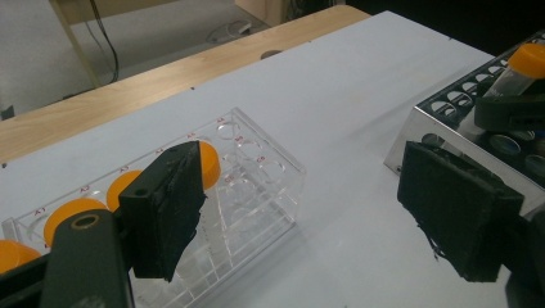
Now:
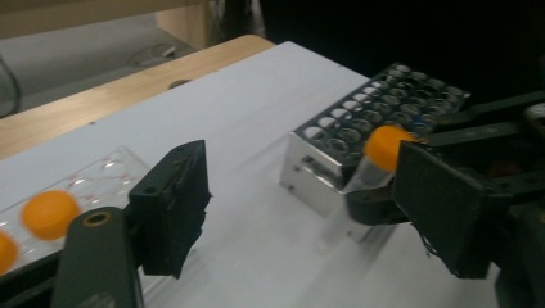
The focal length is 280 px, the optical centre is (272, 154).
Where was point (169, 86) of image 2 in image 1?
[260, 56]
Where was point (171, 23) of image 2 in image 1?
[248, 0]
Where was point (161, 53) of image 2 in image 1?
[237, 30]
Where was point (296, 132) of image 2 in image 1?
[419, 107]
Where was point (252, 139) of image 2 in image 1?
[351, 114]
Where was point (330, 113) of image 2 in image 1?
[460, 87]
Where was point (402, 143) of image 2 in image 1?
on the gripper
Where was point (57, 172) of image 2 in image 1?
[164, 132]
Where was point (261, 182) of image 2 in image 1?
[363, 161]
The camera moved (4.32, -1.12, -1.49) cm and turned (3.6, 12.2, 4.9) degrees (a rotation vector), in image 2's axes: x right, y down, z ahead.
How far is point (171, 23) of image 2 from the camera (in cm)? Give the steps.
Match in image 1: (248, 0)
Lens distortion: small
Without the rotation = (248, 0) rotated by (-3.6, -12.2, -4.9) degrees = (175, 21)
Disparity in x = 175 - 171 = 4 px, too small to triangulate
Depth by eye ≈ 201.7 cm
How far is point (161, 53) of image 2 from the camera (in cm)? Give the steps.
Match in image 1: (237, 30)
Lens distortion: small
Without the rotation = (237, 30) rotated by (-3.6, -12.2, -4.9) degrees = (165, 51)
Disparity in x = 165 - 161 = 4 px, too small to triangulate
Depth by eye ≈ 187.3 cm
